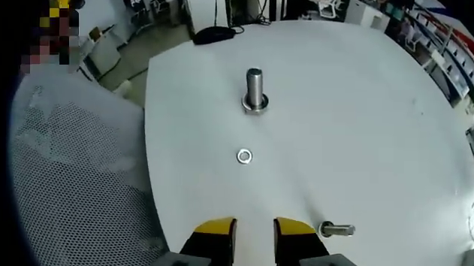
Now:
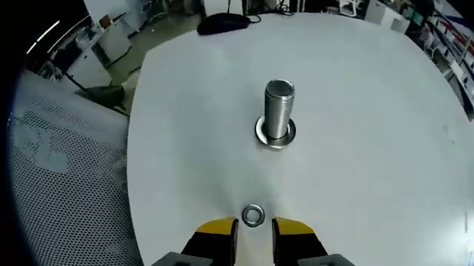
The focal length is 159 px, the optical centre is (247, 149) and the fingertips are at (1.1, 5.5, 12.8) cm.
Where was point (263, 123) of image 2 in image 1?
[247, 97]
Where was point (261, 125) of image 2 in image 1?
[246, 98]
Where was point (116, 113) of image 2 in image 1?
[133, 106]
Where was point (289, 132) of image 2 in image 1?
[264, 101]
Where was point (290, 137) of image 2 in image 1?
[265, 103]
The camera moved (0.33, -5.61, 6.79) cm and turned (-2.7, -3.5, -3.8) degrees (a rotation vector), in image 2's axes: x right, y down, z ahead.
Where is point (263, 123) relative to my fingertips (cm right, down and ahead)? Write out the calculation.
In image 1: (247, 97)
Lens distortion: small
With the camera's turn undone = (247, 97) rotated by (2.7, 3.5, 3.8) degrees = (261, 89)
Parallax in y = 89 - 123 = -34 px
Pixels from centre = 89 - 149 = -60 px
Depth = (focal length × move down - pixels from centre × move ahead) / parallax = (159 × (-5.61) - (-60) × 6.79) / (-34) = (-891.99 - (-407.4)) / (-34) = -484.59 / (-34) = 14.3 cm
Right of the camera = (x - centre x) × depth / focal length = (263 - 247) × 14.3 / 159 = 1.4 cm
Down from the camera = (y - centre y) × depth / focal length = (123 - 149) × 14.3 / 159 = -2.3 cm
Offset = (right, down, depth) - fingertips = (1.4, -2.3, 14.3) - (1.1, 5.5, 12.8) = (0.3, -7.8, 1.5) cm
If I closed now, would that point be between the fingertips? no
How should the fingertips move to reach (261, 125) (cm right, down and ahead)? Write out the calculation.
In image 1: (246, 98)
Lens distortion: too large to triangulate
Depth ≈ 13.9 cm
Right of the camera = (x - centre x) × depth / focal length = (261 - 247) × 13.9 / 159 = 1.2 cm
Down from the camera = (y - centre y) × depth / focal length = (125 - 149) × 13.9 / 159 = -2.1 cm
Offset = (right, down, depth) - fingertips = (1.2, -2.1, 13.9) - (1.1, 5.5, 12.8) = (0.1, -7.6, 1.1) cm
If I closed now, would that point be between the fingertips? no
